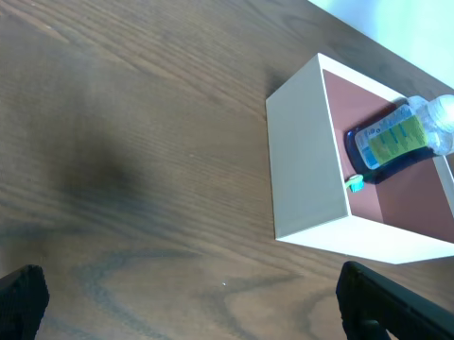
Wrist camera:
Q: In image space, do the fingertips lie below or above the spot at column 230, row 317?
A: The fingertips appear above the spot at column 230, row 317 in the photo.
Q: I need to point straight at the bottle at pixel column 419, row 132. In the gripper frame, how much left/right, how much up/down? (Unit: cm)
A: You'd move 27.0 cm to the right and 4.3 cm down.
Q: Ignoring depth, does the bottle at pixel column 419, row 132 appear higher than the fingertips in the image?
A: Yes.
